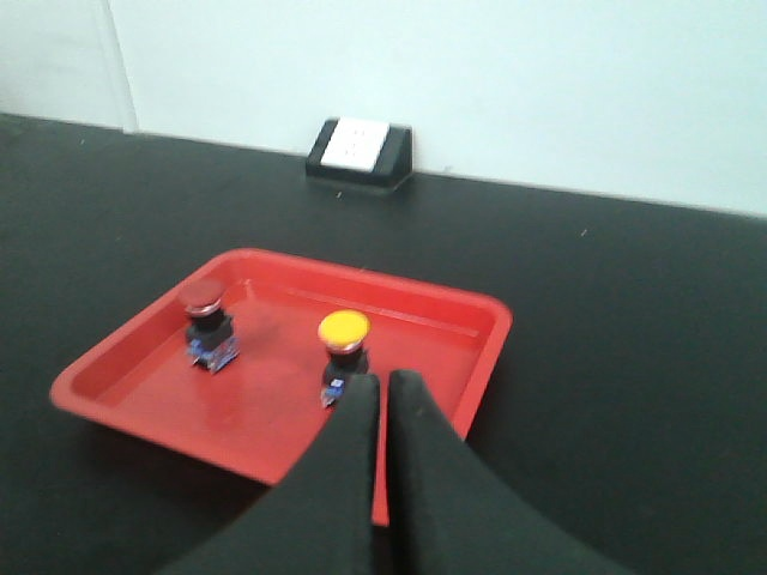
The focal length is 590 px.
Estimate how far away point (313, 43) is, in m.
0.905
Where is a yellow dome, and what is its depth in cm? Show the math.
Location: (344, 328)
Edge pixels: (320, 338), (367, 318)
Size in pixels = √((367 − 320)² + (338 − 318)²) = 51 px
Actual size ≈ 4.0 cm
Distance = focal length × actual size / size in pixels = 590 × 4.0 / 51 = 46.3 cm
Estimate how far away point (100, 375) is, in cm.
50.8
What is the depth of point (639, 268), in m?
0.669
